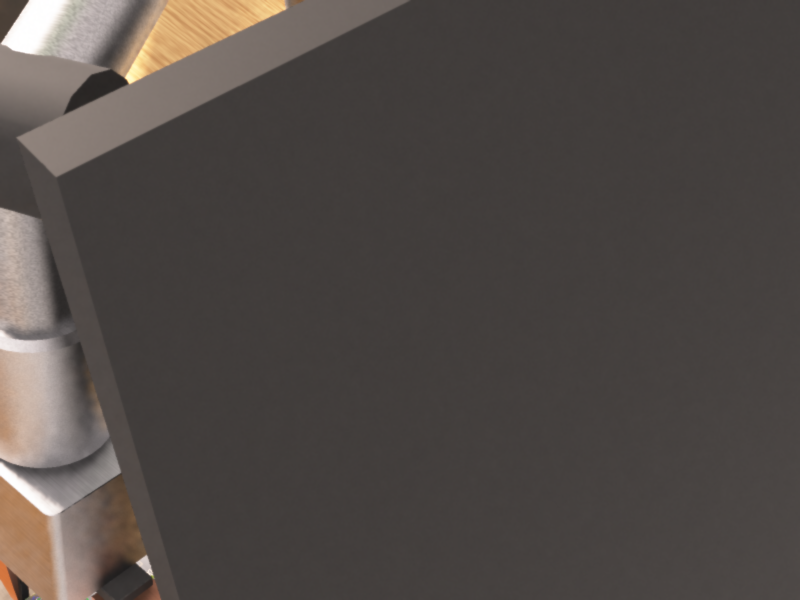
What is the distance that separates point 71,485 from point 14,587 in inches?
5.83

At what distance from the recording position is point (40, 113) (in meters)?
0.37

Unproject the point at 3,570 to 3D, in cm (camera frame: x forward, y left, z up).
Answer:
(57.3, 18.5, -12.6)

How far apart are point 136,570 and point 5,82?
0.22 metres

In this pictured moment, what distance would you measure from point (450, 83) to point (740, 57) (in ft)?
0.57

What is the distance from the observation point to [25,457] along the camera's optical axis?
1.498 feet

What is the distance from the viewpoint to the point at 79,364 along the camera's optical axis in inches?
17.20

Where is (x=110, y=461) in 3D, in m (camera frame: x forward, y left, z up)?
(0.470, 0.111, -0.062)

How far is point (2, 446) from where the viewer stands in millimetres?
457

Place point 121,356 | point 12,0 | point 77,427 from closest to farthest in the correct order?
1. point 121,356
2. point 77,427
3. point 12,0

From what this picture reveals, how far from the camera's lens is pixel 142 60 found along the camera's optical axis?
1216 mm

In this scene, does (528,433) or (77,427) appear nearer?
(77,427)

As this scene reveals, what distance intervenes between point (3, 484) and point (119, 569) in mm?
65

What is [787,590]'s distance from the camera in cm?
119.6

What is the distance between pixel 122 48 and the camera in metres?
0.41

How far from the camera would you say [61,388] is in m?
0.44

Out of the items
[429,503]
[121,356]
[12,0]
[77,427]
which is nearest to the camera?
[121,356]

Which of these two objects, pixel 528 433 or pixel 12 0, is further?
pixel 12 0

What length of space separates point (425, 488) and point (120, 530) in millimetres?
130

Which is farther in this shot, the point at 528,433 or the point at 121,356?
the point at 528,433

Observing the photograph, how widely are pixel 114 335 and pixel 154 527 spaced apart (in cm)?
10.0

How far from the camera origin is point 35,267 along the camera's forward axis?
0.41 metres

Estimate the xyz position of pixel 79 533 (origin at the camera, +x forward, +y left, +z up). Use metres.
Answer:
(0.464, 0.121, -0.088)
